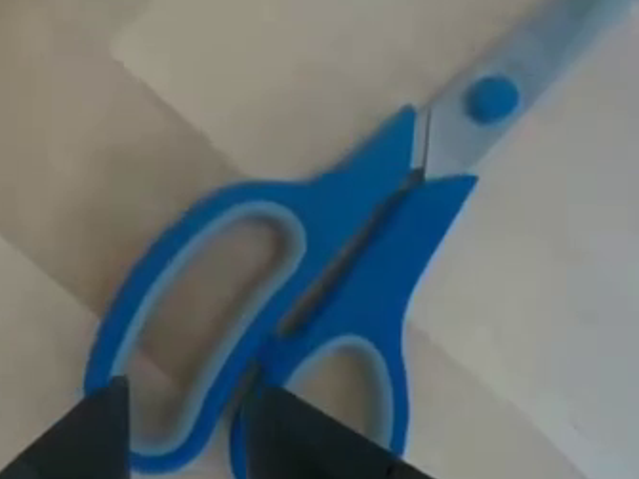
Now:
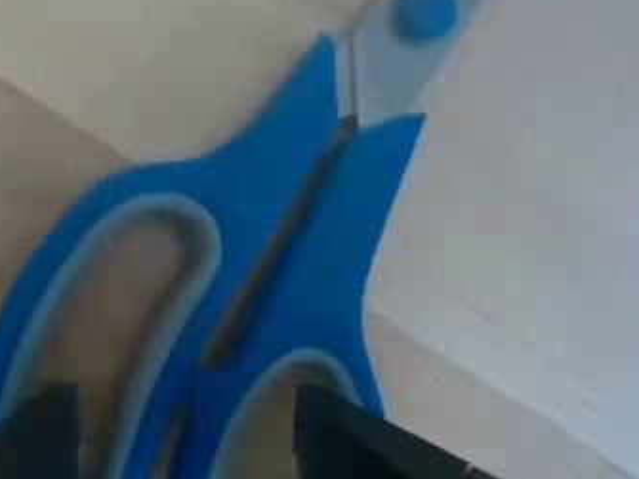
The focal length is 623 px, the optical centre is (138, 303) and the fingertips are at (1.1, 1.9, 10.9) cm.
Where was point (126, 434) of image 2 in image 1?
[206, 380]
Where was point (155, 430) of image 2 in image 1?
[232, 374]
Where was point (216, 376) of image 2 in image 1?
[284, 344]
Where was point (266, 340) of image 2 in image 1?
[326, 324]
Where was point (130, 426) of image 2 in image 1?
[210, 375]
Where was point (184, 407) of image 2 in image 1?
[258, 362]
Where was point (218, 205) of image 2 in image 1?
[309, 217]
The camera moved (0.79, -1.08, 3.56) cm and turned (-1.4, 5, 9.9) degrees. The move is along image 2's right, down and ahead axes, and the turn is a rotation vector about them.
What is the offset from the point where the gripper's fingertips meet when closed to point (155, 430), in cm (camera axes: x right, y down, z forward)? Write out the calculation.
In image 1: (232, 374)
Lens distortion: small
Without the rotation = (232, 374) rotated by (1.4, -5, -9.9) degrees = (186, 346)
Shift in y = 346 − 430 = -84 px
Pixels from centre = 346 − 303 = 43 px
Depth = (focal length × move down − pixels from centre × move ahead) / shift = (623 × (-1.08) − 43 × 3.56) / (-84) = (-672.84 − 153.08) / (-84) = -825.92 / (-84) = 9.8 cm
Right of the camera = (x − centre x) × depth / focal length = (155 − 138) × 9.8 / 623 = 0.3 cm
Down from the camera = (y − centre y) × depth / focal length = (430 − 303) × 9.8 / 623 = 2.0 cm
Offset = (right, down, depth) − fingertips = (0.3, 2.0, 9.8) − (1.1, 1.9, 10.9) = (-0.8, 0.1, -1.1) cm
Would closing now pinch that exact spot? yes
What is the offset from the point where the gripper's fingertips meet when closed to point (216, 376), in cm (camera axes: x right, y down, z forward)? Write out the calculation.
In image 1: (284, 344)
Lens distortion: small
Without the rotation = (284, 344) rotated by (1.4, -5, -9.9) degrees = (231, 308)
Shift in y = 308 − 376 = -68 px
Pixels from centre = 308 − 303 = 5 px
Depth = (focal length × move down − pixels from centre × move ahead) / shift = (623 × (-1.08) − 5 × 3.56) / (-68) = (-672.84 − 17.8) / (-68) = -690.64 / (-68) = 10.2 cm
Right of the camera = (x − centre x) × depth / focal length = (216 − 138) × 10.2 / 623 = 1.3 cm
Down from the camera = (y − centre y) × depth / focal length = (376 − 303) × 10.2 / 623 = 1.2 cm
Offset = (right, down, depth) − fingertips = (1.3, 1.2, 10.2) − (1.1, 1.9, 10.9) = (0.2, -0.7, -0.7) cm
Would closing now pinch that exact spot? yes
